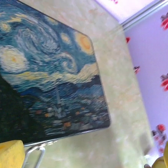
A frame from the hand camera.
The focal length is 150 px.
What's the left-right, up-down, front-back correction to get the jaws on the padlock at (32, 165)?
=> left by 3.6 in, down by 5.2 in and forward by 2.8 in
